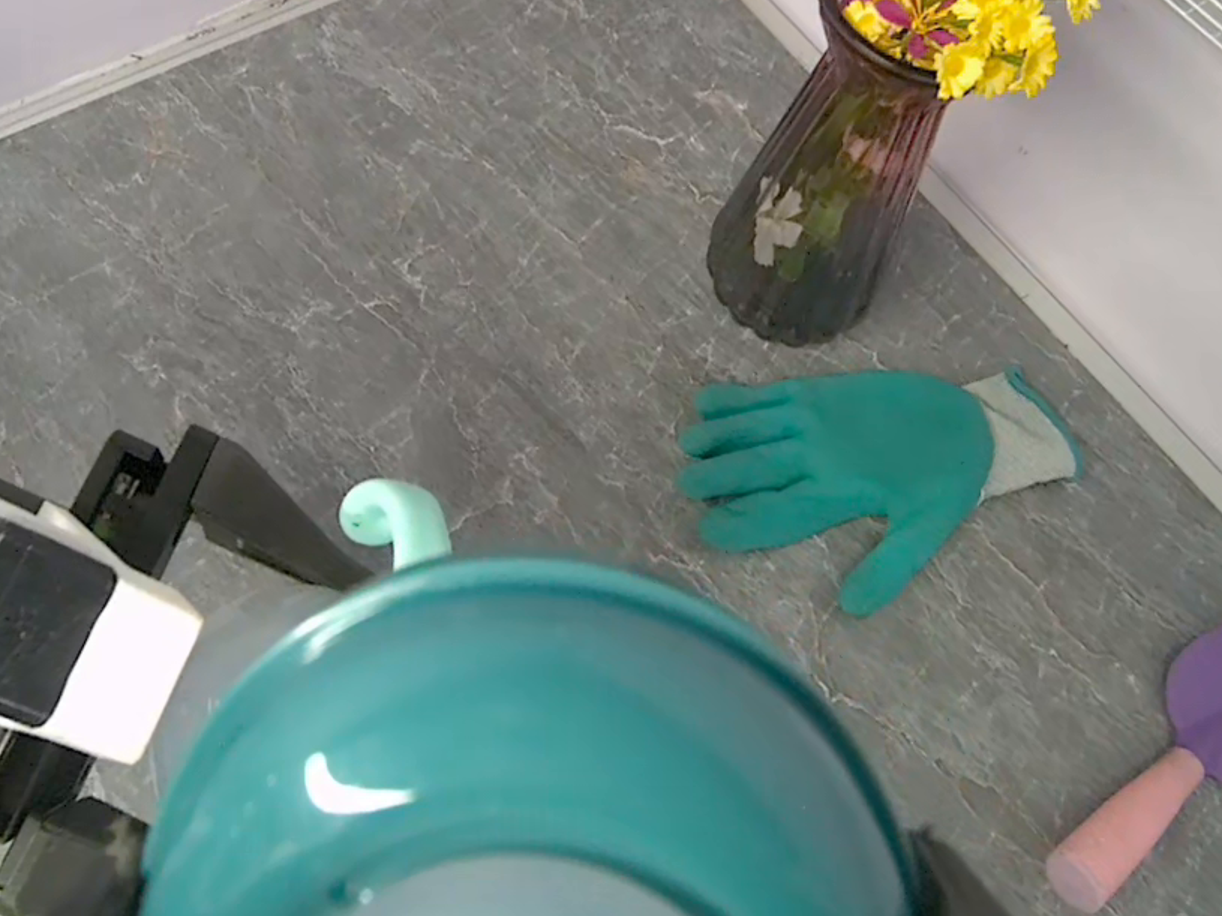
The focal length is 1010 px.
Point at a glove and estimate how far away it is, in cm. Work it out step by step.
Location: (906, 449)
Endpoints: (710, 507), (1076, 475)
Size in pixels = √((1076 − 710)² + (507 − 475)²) = 367 px
True size ≈ 21.0 cm
Distance = focal length × true size ÷ size in pixels = 1010 × 21.0 ÷ 367 = 57.8 cm
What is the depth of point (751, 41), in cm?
71.2
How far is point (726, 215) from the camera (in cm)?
58.3
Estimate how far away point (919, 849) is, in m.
0.089
